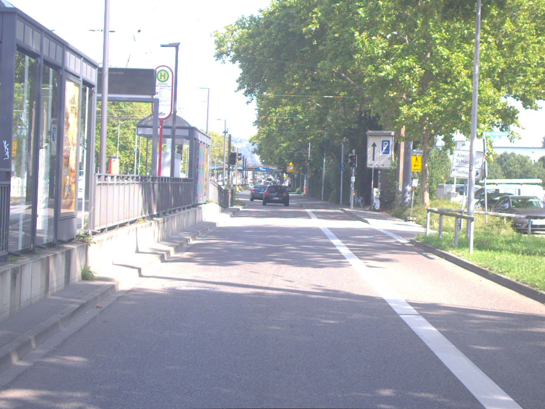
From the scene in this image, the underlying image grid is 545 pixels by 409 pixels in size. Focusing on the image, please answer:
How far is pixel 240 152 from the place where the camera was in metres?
69.3

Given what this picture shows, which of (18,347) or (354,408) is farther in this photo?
(18,347)

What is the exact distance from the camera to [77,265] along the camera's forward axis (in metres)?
14.6

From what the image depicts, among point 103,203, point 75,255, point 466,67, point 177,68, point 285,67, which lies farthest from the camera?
point 285,67

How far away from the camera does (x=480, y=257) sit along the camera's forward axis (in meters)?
21.3

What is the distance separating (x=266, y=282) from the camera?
16.7m

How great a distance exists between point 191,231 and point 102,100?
12.8 metres

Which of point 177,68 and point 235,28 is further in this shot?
point 235,28

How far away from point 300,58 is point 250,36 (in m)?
5.43

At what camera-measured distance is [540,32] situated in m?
46.7

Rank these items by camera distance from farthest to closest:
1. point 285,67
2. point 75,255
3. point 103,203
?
point 285,67 → point 103,203 → point 75,255

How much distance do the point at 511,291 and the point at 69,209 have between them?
19.6 feet

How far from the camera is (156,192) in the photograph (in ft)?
80.6

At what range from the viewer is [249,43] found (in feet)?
213

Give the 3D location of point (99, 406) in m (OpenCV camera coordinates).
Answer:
(-1.12, 1.31, 7.60)

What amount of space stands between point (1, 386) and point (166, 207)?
18385 millimetres

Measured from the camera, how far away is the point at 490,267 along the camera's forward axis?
64.3ft

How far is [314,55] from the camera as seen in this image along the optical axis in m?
60.7

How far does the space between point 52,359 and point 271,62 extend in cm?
5539

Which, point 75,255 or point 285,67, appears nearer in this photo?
point 75,255

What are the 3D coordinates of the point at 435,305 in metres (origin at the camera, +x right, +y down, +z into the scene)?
(1.94, 1.20, 13.93)

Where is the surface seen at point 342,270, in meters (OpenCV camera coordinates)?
(1.15, 1.07, 19.05)

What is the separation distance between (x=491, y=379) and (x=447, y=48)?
37212 mm
